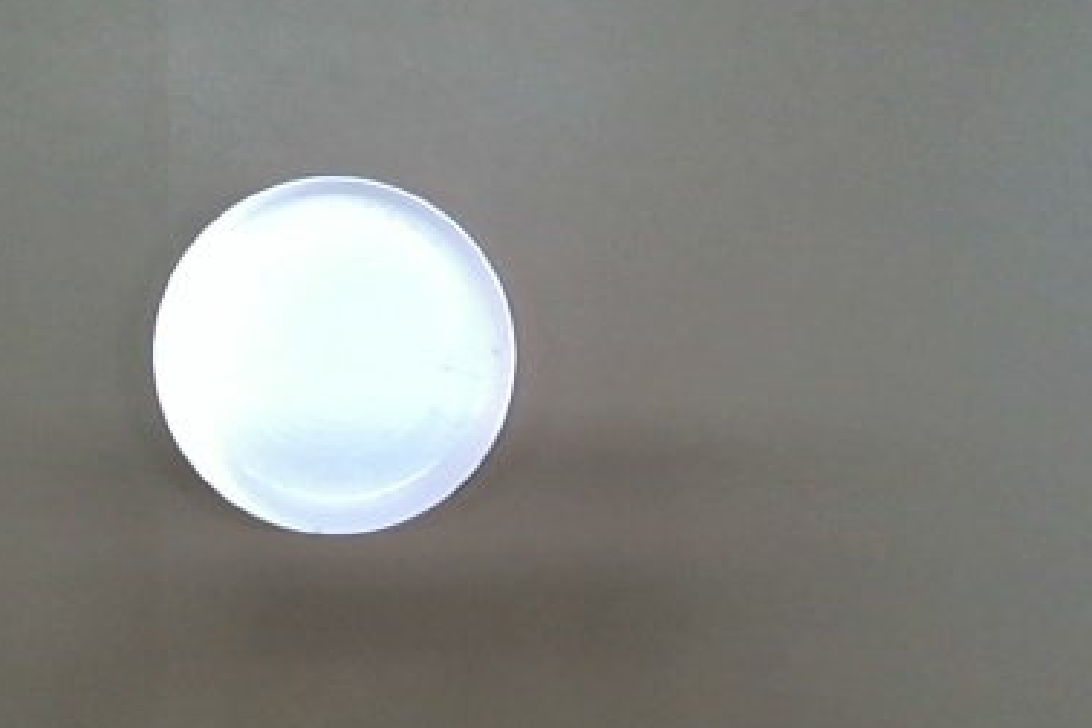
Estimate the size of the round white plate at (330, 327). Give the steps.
Physical span: about 18.5 cm
Edges: (154, 355), (512, 355)
Apparent span = 512 - 154 = 358 px
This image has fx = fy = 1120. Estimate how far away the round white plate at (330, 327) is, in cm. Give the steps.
Distance = focal length * physical span / apparent span = 1120 * 18.5 / 358 = 57.9 cm
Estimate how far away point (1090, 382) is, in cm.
60.5
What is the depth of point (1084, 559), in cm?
62.0
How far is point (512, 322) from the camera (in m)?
0.579
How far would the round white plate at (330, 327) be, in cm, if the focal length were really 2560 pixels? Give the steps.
Distance = focal length * physical span / apparent span = 2560 * 18.5 / 358 = 132.3 cm
